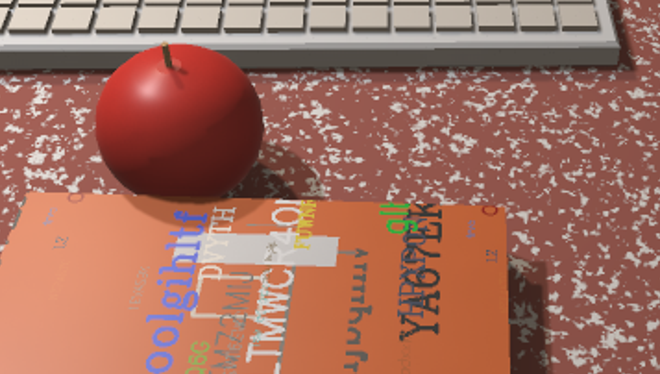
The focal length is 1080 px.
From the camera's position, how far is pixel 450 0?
0.497 m

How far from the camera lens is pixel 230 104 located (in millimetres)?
404

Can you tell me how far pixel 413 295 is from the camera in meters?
0.369

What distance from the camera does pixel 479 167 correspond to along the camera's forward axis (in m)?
0.444

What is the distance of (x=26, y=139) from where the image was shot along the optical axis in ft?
1.538

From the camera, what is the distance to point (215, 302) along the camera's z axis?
0.372 m

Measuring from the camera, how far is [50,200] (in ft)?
1.347

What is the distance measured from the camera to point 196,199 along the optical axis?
16.04 inches

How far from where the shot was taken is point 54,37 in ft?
1.623

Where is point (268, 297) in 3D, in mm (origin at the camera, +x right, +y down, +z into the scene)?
(-20, 38, 373)
